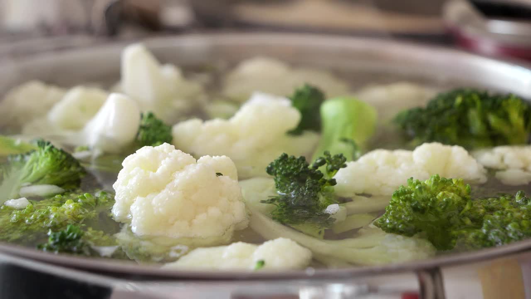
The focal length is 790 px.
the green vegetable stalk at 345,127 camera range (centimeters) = 36.9
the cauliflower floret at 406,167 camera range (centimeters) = 32.4
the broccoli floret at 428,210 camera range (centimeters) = 28.7
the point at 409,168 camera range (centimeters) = 32.3
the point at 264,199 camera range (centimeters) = 30.9
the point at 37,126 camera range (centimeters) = 38.5
